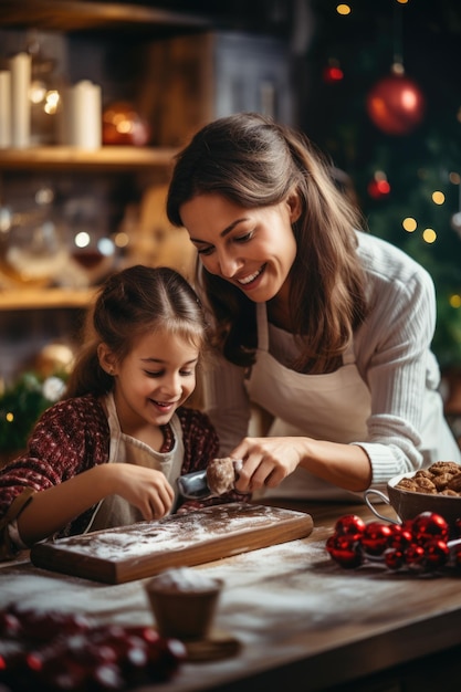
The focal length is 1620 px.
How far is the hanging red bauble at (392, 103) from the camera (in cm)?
357.3
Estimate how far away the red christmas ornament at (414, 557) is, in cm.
199.0
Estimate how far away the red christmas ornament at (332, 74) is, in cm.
373.7
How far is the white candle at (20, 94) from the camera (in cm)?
352.5
